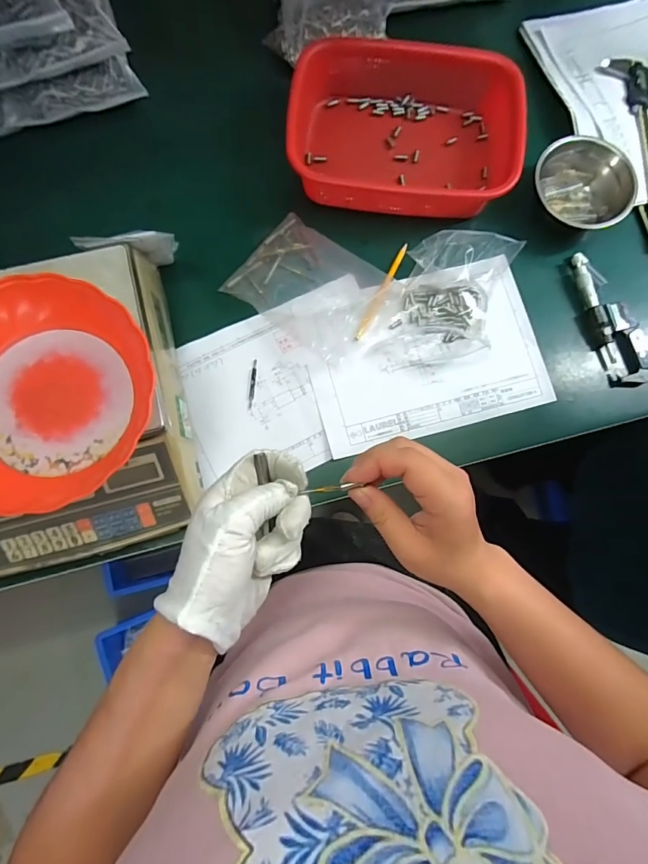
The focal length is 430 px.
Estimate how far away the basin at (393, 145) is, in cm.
57.0
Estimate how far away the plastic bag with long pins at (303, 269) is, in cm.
57.3
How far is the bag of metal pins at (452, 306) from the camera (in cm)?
54.1
